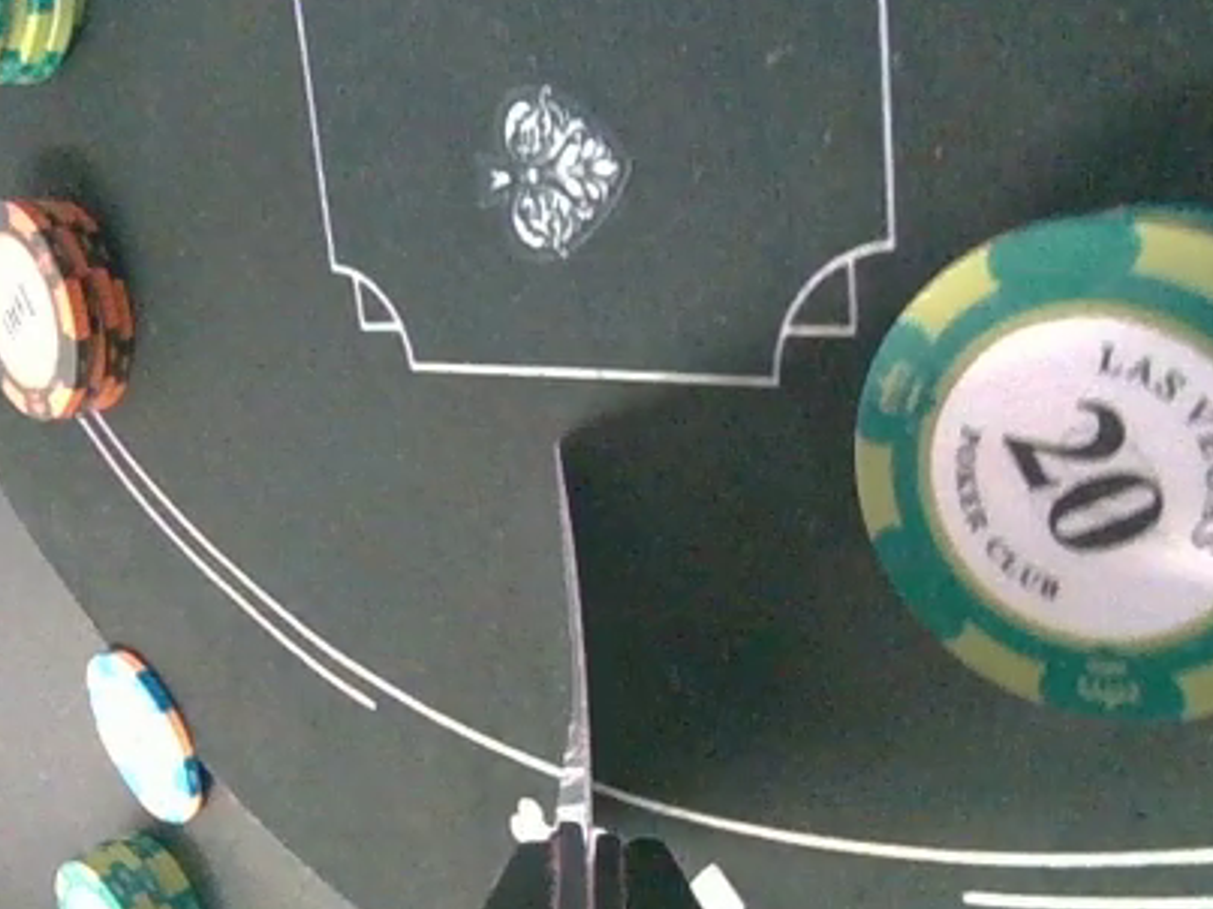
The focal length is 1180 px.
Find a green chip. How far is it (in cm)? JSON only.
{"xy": [1133, 462], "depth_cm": 8.8}
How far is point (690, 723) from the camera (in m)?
0.148
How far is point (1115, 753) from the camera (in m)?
0.113
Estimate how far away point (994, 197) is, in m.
0.107
